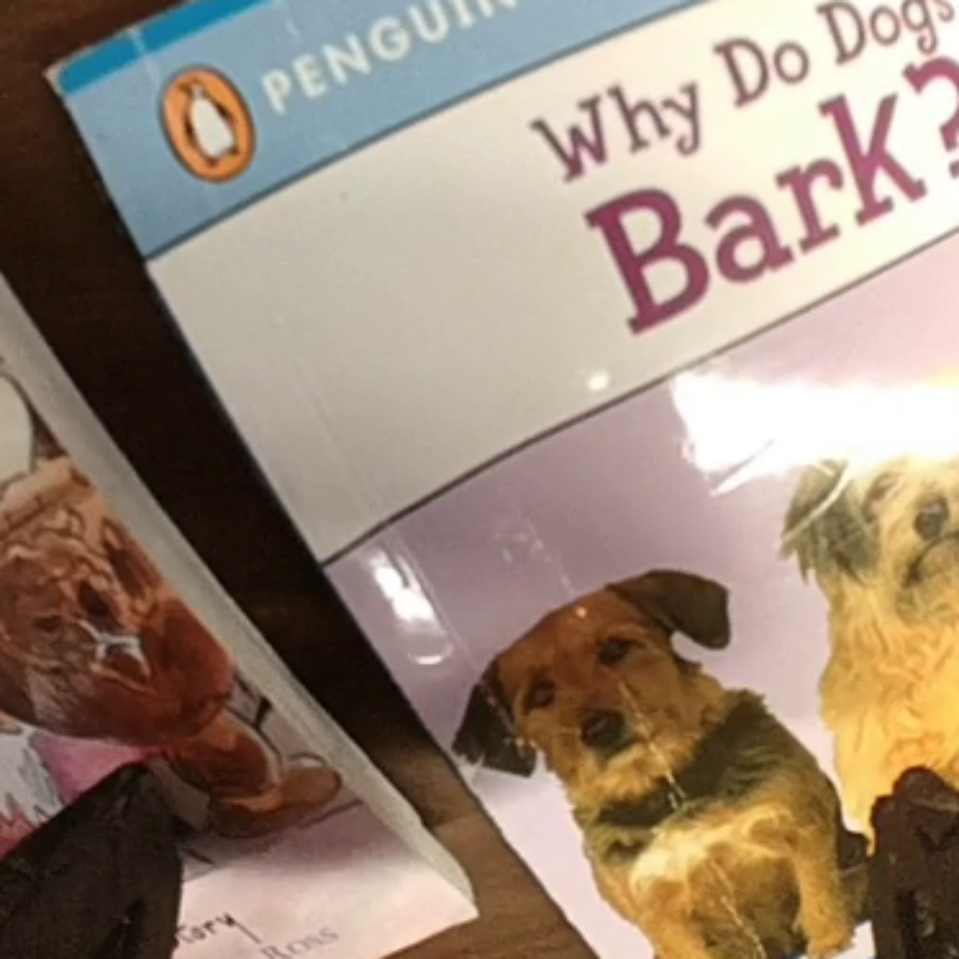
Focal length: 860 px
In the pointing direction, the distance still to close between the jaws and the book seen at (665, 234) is 36 millimetres.
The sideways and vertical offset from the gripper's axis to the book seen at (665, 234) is 17 millimetres to the right and 61 millimetres up.
